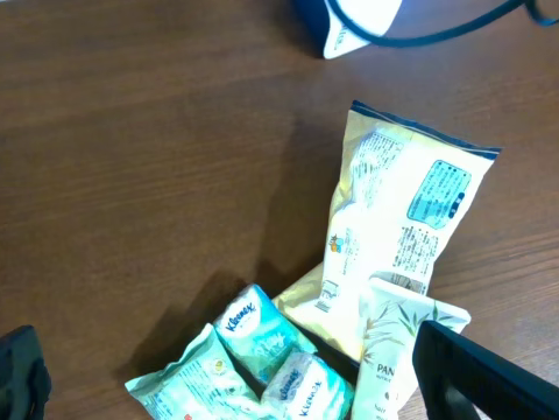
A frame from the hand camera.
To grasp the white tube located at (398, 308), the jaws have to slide right.
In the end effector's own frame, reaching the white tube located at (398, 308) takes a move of 13.5 cm to the right, 13.1 cm down and 16.7 cm forward.
